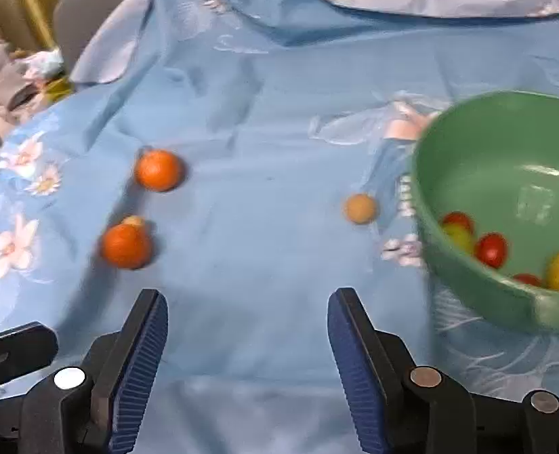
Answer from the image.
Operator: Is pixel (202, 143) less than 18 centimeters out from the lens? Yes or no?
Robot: No
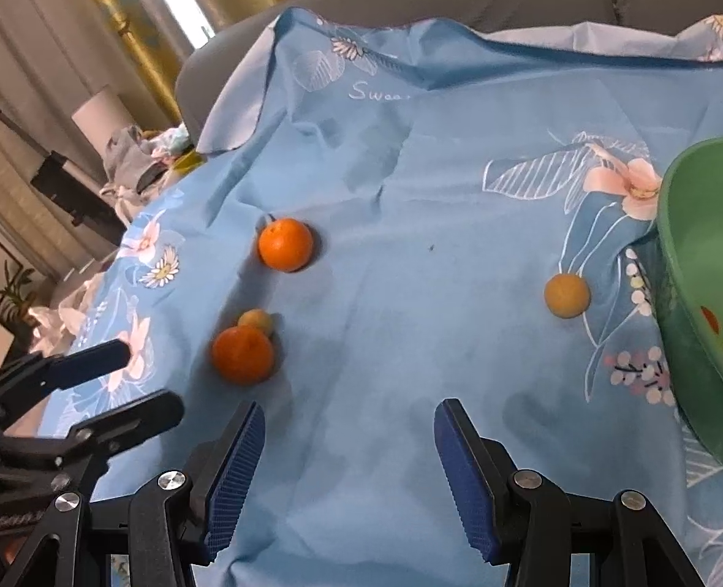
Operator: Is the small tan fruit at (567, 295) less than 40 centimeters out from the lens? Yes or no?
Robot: Yes
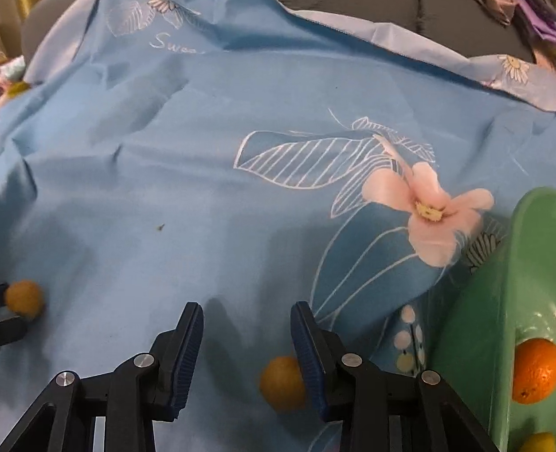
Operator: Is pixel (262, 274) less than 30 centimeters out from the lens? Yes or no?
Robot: Yes
